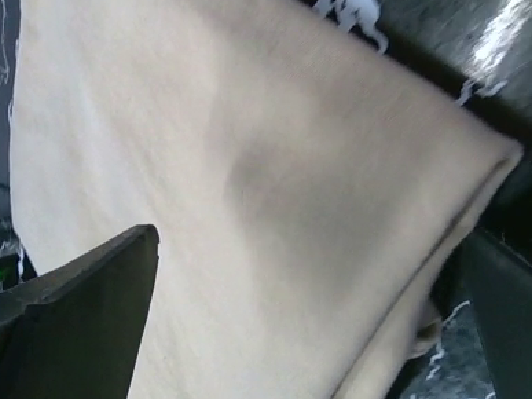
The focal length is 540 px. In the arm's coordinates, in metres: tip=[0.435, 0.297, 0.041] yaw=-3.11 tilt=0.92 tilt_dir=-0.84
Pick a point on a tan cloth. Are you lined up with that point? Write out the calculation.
Tan cloth: pixel (307, 178)
Where the gripper would land if it went straight down: (316, 233)
Offset right in the image: about -0.002 m
Offset up in the image: about 0.016 m
Image right, in the arm's axes = (cos(yaw), sin(yaw)) = (cos(-3.11), sin(-3.11)) = (-1.000, -0.032)
Image up, in the arm's axes = (-sin(yaw), cos(yaw)) = (0.032, -1.000)
Move = offset right * image right + offset up * image up = -0.002 * (-1.000, -0.032) + 0.016 * (0.032, -1.000) = (0.003, -0.016) m
New position = tip + move = (0.435, 0.297) + (0.003, -0.016) = (0.438, 0.281) m
Distance to move = sqrt(0.003^2 + (-0.016)^2) = 0.016 m
Lined up (within 0.02 m)? 0.016 < 0.02, so yes
